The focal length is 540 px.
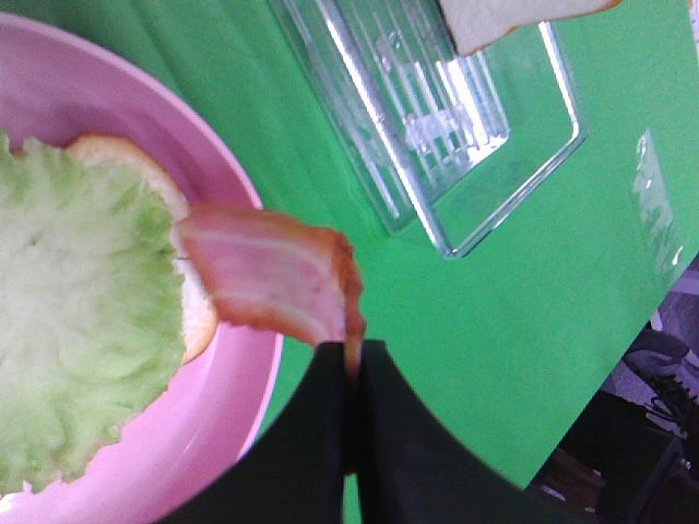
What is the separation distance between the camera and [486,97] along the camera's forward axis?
1.078 ft

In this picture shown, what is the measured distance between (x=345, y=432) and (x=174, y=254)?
0.126 meters

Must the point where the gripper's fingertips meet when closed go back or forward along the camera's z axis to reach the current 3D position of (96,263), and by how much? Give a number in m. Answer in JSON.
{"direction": "forward", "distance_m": 0.066}

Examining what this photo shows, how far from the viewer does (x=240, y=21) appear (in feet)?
0.781

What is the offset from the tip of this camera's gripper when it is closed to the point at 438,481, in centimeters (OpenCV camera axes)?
(1.1, -0.1, -5.3)

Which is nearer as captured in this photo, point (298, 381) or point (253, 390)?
point (253, 390)

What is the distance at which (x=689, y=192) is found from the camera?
496mm

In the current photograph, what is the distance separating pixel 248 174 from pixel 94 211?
75 millimetres

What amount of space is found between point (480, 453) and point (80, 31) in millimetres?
325

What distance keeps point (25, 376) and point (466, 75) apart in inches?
10.42

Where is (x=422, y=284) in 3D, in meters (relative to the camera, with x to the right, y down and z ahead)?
(0.044, 0.027, 0.313)

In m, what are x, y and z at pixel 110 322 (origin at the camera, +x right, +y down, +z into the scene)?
(-0.082, 0.030, 0.189)

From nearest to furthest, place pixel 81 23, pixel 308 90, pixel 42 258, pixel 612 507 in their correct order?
pixel 42 258, pixel 81 23, pixel 308 90, pixel 612 507

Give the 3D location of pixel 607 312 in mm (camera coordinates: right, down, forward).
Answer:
(207, 60, 432)

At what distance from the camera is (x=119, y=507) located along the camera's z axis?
21.1 centimetres

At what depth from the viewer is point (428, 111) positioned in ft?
0.995

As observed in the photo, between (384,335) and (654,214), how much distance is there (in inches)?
11.80

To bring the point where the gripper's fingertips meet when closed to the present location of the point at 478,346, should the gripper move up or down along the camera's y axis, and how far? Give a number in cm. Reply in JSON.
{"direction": "down", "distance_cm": 3.8}

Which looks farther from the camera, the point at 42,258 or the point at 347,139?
the point at 347,139

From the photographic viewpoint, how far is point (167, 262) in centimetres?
20.2

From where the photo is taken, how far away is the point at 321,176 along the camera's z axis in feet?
0.880

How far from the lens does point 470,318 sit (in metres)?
0.339

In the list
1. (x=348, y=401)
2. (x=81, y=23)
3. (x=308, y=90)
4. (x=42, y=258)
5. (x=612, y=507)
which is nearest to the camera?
(x=348, y=401)

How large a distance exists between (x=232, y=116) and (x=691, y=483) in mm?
449

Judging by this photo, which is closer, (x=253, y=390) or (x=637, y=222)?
(x=253, y=390)

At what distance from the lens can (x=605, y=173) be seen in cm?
41.5

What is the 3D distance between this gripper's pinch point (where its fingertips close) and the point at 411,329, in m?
0.195
